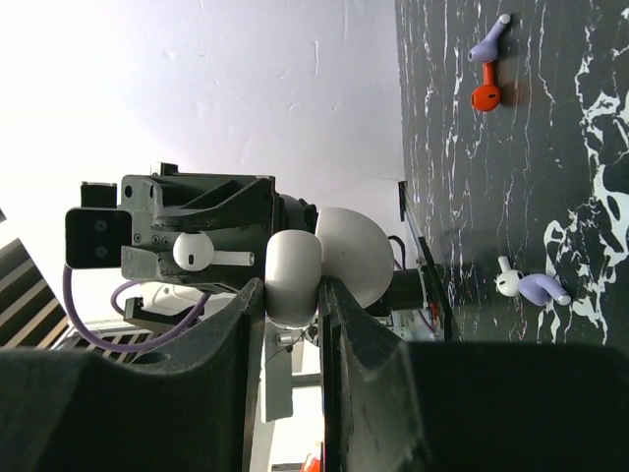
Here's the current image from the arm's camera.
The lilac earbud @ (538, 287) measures 2.3 cm across.
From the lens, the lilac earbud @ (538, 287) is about 19.4 cm away.
